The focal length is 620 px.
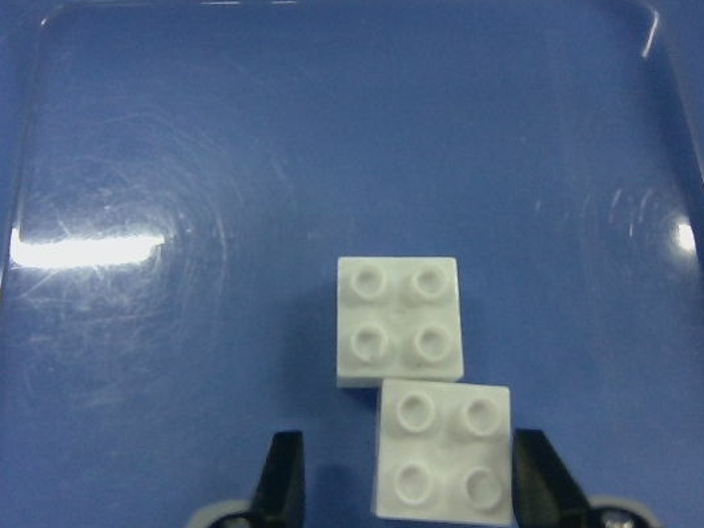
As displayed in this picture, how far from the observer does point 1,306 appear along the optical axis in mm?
179

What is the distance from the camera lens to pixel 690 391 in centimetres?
17.5

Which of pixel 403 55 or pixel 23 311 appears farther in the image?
pixel 403 55

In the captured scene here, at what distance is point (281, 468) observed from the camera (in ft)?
0.454

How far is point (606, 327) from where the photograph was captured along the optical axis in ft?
0.592

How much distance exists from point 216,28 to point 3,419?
0.139 m

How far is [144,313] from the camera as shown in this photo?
17.9 cm

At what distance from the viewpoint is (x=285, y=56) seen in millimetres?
210

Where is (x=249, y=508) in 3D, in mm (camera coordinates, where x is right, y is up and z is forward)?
(-20, -48, 123)

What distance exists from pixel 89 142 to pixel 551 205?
0.148m

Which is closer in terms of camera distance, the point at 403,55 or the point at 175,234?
the point at 175,234

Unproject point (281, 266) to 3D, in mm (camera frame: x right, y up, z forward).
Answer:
(-21, -1, 185)

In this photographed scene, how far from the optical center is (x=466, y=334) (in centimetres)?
17.9

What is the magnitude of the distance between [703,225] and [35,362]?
0.202 metres

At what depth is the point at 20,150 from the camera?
0.195 meters

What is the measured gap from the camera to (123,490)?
0.538 ft

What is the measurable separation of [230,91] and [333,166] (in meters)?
0.044

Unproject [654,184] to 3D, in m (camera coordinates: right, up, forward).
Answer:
(0.097, 0.026, 0.196)

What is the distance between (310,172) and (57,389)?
9.5 cm

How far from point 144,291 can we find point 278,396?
5.0cm

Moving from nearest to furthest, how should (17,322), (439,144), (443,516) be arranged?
(443,516) → (17,322) → (439,144)

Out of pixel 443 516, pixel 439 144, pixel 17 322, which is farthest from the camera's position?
pixel 439 144

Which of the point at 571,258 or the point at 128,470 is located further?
the point at 571,258
